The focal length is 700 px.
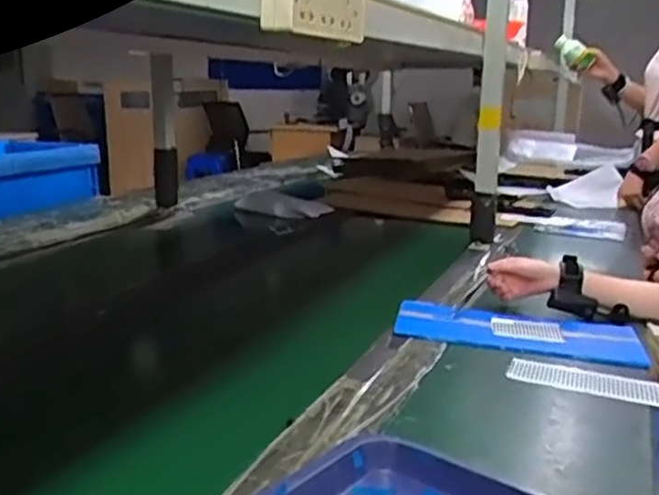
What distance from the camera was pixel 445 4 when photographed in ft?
4.47

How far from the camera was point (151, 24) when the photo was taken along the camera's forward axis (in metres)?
2.09

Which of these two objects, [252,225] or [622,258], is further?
[252,225]

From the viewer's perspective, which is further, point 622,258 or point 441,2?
point 622,258

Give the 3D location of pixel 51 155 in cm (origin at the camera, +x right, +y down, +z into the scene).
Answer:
(-96.0, -31.7, 238.5)

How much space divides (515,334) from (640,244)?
80.9 cm

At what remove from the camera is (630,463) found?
710 millimetres

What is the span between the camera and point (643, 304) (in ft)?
3.83

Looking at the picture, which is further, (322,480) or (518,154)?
(518,154)

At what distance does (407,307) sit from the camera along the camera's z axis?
1.08 metres

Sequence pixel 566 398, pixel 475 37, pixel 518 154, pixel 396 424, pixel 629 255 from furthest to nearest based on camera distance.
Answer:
pixel 518 154, pixel 629 255, pixel 475 37, pixel 566 398, pixel 396 424

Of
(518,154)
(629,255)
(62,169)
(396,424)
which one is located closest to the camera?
(396,424)

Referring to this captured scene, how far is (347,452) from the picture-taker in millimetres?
631

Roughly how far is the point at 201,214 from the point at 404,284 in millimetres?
611

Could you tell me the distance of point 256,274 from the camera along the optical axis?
2.02m

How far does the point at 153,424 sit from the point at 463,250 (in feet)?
2.50

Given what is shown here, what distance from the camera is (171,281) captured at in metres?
1.93

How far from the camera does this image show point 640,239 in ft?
5.48

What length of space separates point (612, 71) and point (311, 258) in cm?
111.3

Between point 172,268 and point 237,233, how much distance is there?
210 mm

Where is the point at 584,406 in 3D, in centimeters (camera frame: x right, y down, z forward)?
(30.0, 18.7, 83.7)

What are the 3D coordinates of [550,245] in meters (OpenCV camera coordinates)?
(0.592, -0.006, 1.892)

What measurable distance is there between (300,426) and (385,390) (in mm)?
134
